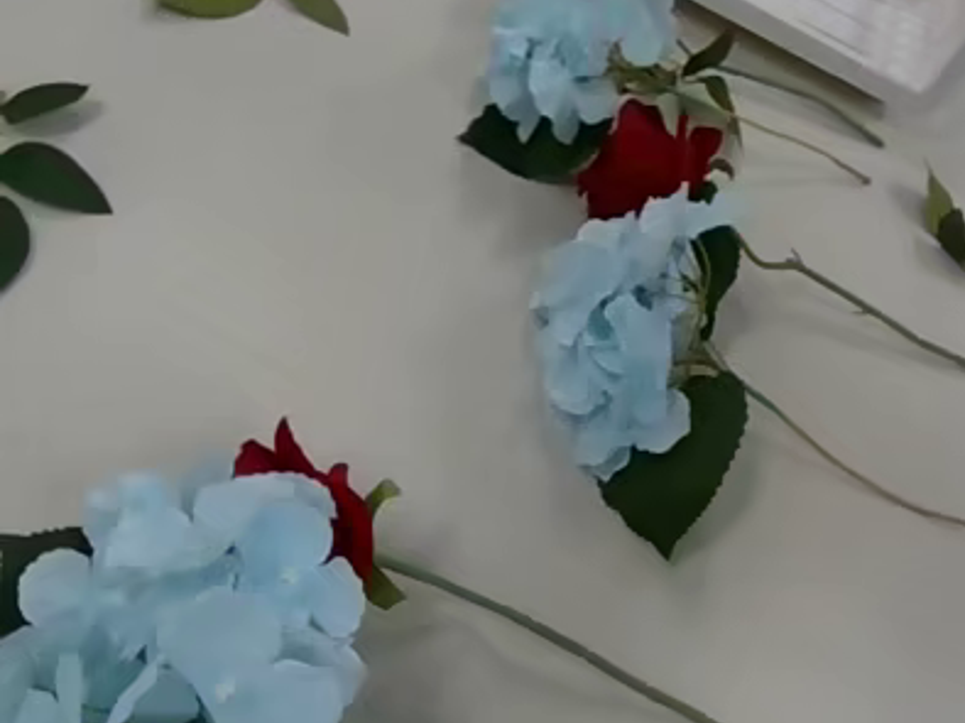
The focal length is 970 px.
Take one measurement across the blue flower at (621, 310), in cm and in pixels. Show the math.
True size: about 14.5 cm
Opposite edges: (589, 469), (642, 210)
Size in the image = sqrt((642 - 589)^2 + (469 - 210)^2) = 264 px
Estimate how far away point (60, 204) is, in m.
0.481
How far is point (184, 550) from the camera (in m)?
0.314
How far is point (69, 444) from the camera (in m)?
0.419
